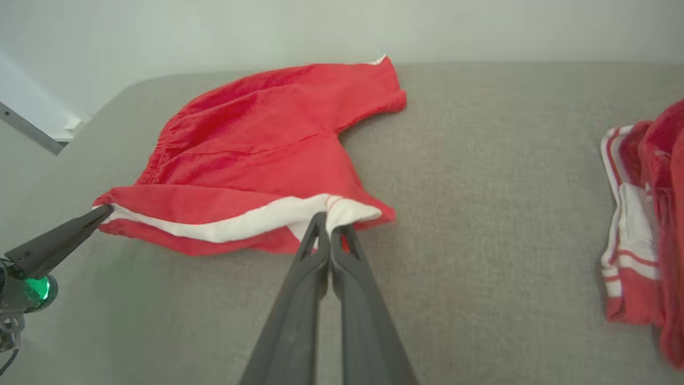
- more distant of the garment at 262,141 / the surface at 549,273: the garment at 262,141
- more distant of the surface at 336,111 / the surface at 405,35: the surface at 405,35
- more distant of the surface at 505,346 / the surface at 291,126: the surface at 291,126
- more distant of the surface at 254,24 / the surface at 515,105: the surface at 254,24
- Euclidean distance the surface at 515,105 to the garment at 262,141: 10.8 inches
